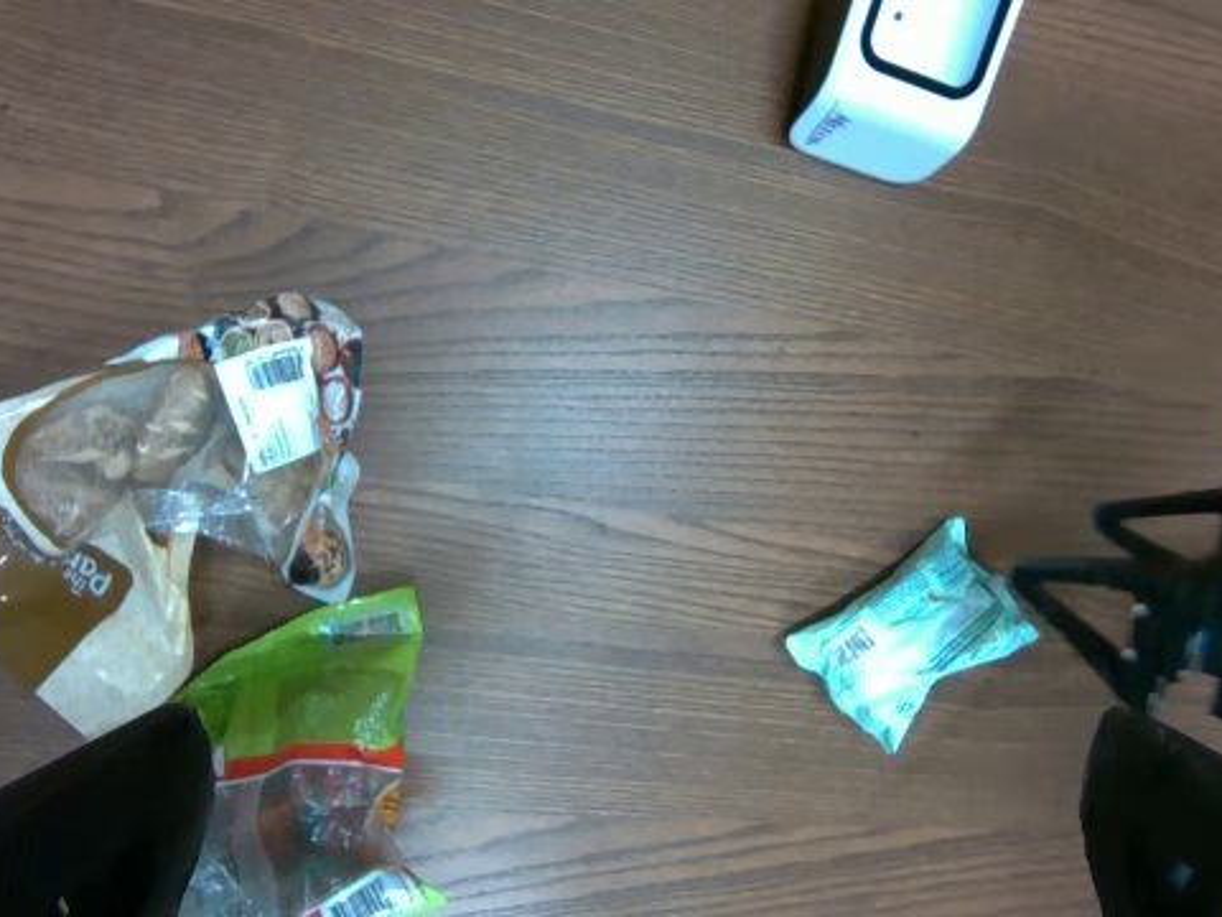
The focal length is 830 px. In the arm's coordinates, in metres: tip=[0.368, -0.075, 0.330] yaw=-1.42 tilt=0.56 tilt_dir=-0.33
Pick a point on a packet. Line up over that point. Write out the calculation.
Packet: at (940, 622)
Where the gripper would land: (446, 548)
Error right in the image ≈ 0.274 m
Error up in the image ≈ -0.045 m
Image right, in the arm's axes = (cos(yaw), sin(yaw)) = (cos(-1.42), sin(-1.42)) = (0.150, -0.989)
Image up, in the arm's axes = (-sin(yaw), cos(yaw)) = (0.989, 0.150)
Move = error right × image right + error up × image up = 0.274 × (0.150, -0.989) + (-0.045) × (0.989, 0.150) = (-0.003, -0.278) m
Target = tip + move = (0.368, -0.075) + (-0.003, -0.278) = (0.365, -0.353) m
Distance to move = √((-0.003)² + (-0.278)²) = 0.278 m
Lined up before the move (within 0.02 m)? 0.278 ≥ 0.02, so no
